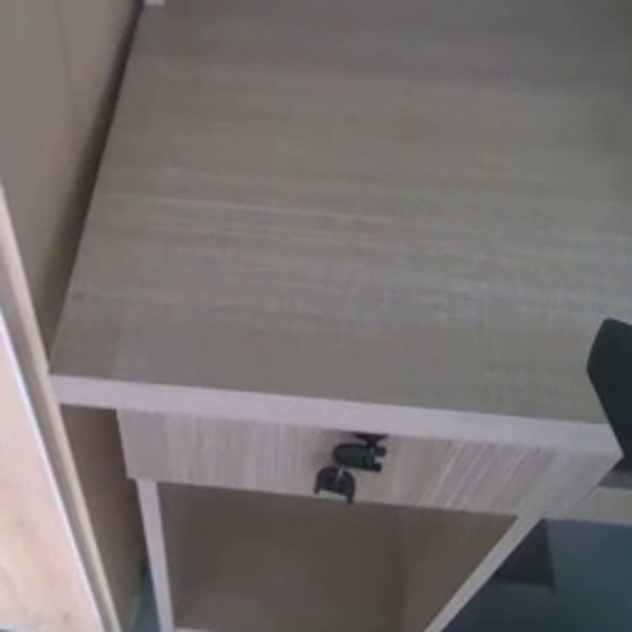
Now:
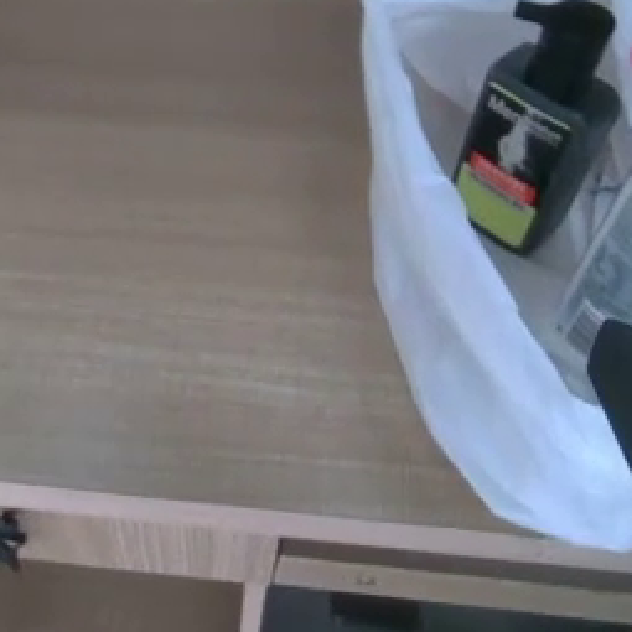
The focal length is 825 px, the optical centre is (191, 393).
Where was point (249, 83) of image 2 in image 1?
[520, 41]
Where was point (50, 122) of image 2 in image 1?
[341, 77]
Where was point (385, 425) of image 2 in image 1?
out of view
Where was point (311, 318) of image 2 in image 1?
out of view
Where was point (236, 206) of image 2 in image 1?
[543, 156]
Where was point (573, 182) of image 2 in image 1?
out of view
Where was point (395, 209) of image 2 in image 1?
out of view
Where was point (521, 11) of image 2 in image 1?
out of view
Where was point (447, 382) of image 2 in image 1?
out of view
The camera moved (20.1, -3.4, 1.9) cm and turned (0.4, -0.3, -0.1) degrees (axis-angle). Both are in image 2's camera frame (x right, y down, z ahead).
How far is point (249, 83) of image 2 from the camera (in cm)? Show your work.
Same point in image 1: (520, 41)
Lens distortion: small
Corrected for the turn = (520, 41) rotated by (-0.4, 0.3, 0.1) degrees = (525, 48)
Shift in x = 525 - 249 = 276 px
Pixels from centre = 525 - 191 = 334 px
Depth = (focal length × move right - pixels from centre × move ahead) / shift = (825 × 20.1 - 334 × 1.9) / 276 = (16582.5 - 634.6) / 276 = 15947.9 / 276 = 57.8 cm
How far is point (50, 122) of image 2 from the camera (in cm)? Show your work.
Same point in image 1: (341, 77)
Lens distortion: small
Corrected for the turn = (341, 77) rotated by (-0.4, 0.3, 0.1) degrees = (346, 84)
Shift in x = 346 - 50 = 296 px
Pixels from centre = 346 - 191 = 155 px
Depth = (focal length × move right - pixels from centre × move ahead) / shift = (825 × 20.1 - 155 × 1.9) / 296 = (16582.5 - 294.5) / 296 = 16288 / 296 = 55.0 cm
